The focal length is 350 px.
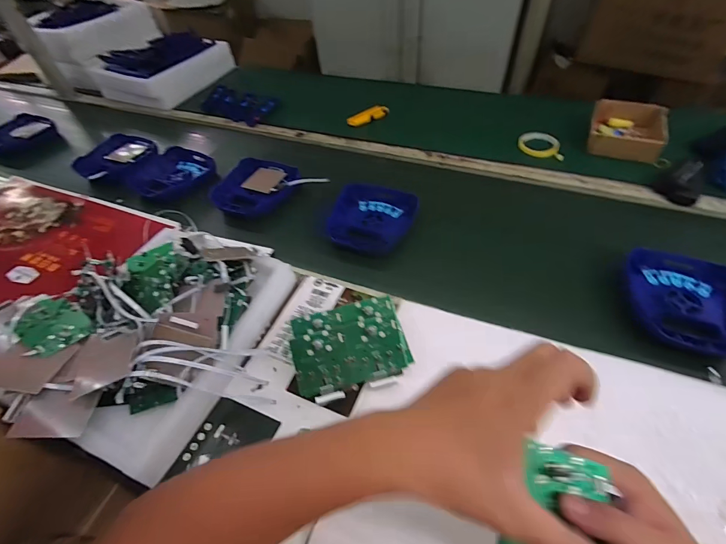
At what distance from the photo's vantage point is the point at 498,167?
80.8cm

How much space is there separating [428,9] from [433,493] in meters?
2.033

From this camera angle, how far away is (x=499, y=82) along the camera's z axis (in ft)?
5.982

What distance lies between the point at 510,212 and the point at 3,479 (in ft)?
2.976

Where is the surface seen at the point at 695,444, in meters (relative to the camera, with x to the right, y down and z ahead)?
(0.400, 0.208, 0.426)

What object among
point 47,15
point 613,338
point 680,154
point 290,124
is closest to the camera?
point 613,338

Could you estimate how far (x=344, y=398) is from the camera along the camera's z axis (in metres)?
0.483

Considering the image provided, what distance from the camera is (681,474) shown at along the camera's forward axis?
1.344 ft

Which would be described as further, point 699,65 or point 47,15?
point 699,65

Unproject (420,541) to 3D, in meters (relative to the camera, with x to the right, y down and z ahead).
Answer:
(0.065, 0.309, 0.405)

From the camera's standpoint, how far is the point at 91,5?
4.163ft

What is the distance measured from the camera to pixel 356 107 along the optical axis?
991 millimetres

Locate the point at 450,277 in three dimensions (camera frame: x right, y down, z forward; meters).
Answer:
(0.210, 0.014, 0.849)

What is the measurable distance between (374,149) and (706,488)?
82.4 cm

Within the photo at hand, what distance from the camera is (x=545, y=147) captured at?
838mm

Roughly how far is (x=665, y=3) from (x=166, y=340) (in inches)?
87.57

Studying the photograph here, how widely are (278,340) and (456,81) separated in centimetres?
182.0

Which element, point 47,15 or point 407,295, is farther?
point 47,15

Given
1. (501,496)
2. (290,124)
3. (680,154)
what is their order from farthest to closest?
1. (290,124)
2. (680,154)
3. (501,496)

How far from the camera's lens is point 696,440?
0.429m

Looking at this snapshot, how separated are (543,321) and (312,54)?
7.276 feet

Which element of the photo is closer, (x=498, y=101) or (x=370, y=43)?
(x=498, y=101)

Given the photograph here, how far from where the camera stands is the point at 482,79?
1829 mm
